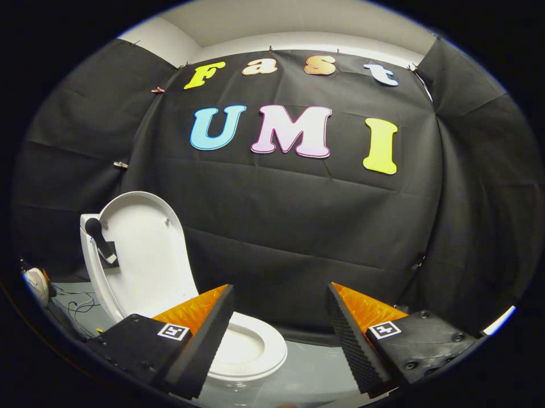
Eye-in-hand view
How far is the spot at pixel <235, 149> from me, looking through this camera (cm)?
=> 88 centimeters
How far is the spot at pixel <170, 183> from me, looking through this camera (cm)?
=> 97 centimeters
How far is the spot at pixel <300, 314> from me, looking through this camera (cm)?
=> 71 centimeters
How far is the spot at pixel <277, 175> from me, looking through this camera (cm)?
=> 81 centimeters
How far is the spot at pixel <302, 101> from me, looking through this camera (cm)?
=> 84 centimeters
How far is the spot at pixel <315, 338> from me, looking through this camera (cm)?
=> 64 centimeters
